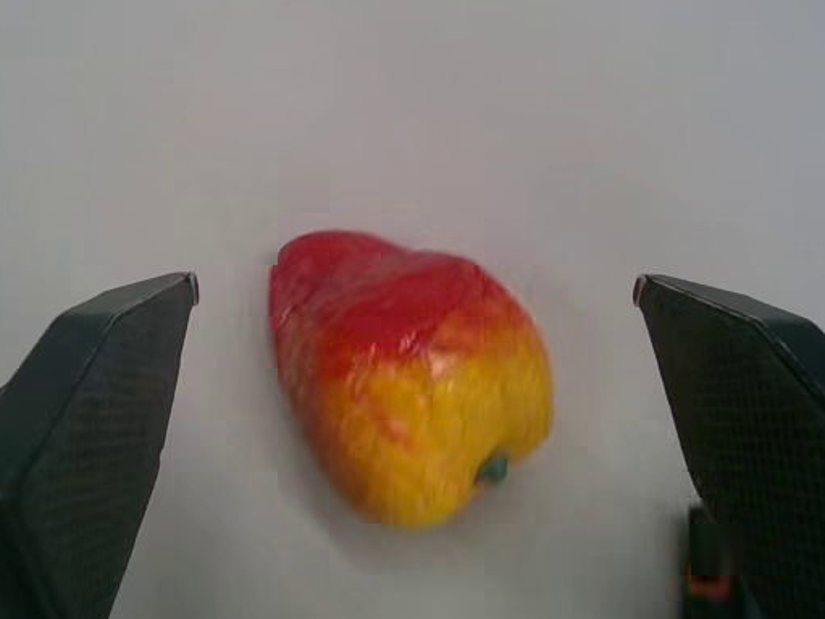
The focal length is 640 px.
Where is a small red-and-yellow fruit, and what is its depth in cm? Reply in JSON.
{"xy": [412, 400], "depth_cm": 12.3}
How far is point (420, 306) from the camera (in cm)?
13.4
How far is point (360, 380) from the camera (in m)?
0.126
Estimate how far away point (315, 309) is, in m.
0.146
